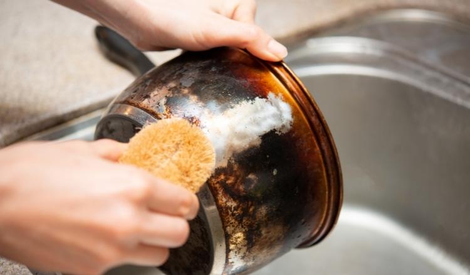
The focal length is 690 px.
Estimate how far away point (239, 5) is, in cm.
60.1
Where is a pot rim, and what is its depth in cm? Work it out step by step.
Position in the image: (323, 145)
Opposite edges: (281, 61), (332, 228)
Size in the image = sqrt((332 - 281)**2 + (228 - 61)**2) = 175 px
Actual size ~ 13.4 cm
Depth = focal length * actual size / size in the image = 690 * 13.4 / 175 = 52.8 cm
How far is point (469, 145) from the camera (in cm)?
71.0
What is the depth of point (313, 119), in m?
0.520
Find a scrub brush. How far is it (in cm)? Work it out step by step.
Position in the image: (173, 153)
Opposite edges: (129, 142), (214, 164)
Size in the image = sqrt((214 - 129)**2 + (164 - 142)**2) = 88 px
Actual size ~ 5.9 cm
Depth = focal length * actual size / size in the image = 690 * 5.9 / 88 = 46.3 cm
